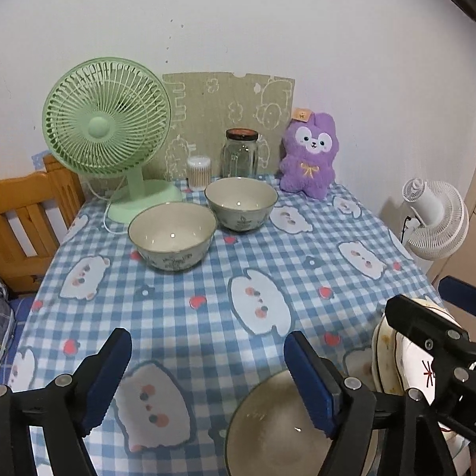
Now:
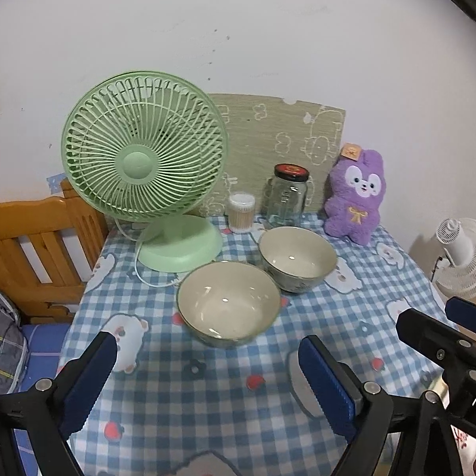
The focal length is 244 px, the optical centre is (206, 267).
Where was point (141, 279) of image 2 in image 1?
[108, 230]
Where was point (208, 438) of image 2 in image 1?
[151, 350]
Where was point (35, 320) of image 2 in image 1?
[22, 295]
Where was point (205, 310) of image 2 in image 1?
[154, 241]
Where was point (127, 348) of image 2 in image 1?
[91, 280]
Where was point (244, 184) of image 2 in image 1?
[203, 149]
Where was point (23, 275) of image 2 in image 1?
[10, 250]
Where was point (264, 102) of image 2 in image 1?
[216, 77]
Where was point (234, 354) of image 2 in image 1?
[180, 279]
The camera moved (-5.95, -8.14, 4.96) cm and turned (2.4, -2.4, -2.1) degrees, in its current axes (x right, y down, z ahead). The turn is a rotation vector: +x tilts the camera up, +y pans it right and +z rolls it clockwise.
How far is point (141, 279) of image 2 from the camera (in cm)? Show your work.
In image 1: (108, 230)
Lens distortion: too large to triangulate
Depth by eye ≈ 40.5 cm
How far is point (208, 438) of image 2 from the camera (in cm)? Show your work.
In image 1: (151, 350)
Lens distortion: too large to triangulate
Depth by eye ≈ 21.9 cm
